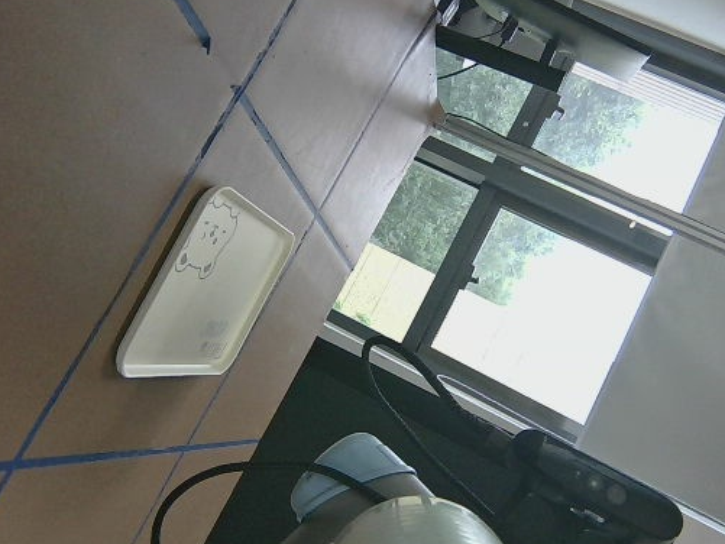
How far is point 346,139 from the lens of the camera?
3.326 feet

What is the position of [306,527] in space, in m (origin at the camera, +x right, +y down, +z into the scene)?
(-0.036, 0.162, 0.431)

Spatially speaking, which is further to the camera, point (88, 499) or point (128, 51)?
point (88, 499)

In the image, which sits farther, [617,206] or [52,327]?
[617,206]

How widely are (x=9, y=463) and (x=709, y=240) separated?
1249mm

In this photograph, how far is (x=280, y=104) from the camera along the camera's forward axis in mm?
752

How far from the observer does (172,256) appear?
68.3 centimetres

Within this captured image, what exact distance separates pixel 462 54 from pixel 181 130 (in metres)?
0.81

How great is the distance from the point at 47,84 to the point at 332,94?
48.5 centimetres

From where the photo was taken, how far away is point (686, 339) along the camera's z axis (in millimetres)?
2253

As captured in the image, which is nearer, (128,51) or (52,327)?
(128,51)

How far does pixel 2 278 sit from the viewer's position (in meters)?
0.48

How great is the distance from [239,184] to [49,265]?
26.9 centimetres

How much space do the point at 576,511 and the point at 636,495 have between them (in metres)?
0.03

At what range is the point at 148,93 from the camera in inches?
20.87

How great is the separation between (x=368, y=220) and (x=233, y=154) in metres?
0.67

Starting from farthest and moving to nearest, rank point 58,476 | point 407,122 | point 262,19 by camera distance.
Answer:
point 407,122, point 58,476, point 262,19

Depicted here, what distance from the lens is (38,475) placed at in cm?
64.8

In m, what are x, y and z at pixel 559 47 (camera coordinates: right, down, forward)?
(0.346, -0.396, 1.170)

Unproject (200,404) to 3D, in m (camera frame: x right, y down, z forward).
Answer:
(-0.229, 0.188, 0.964)

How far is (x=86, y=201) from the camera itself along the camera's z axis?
524 mm

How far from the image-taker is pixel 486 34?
1.34m

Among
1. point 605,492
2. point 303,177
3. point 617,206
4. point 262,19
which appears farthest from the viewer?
point 617,206
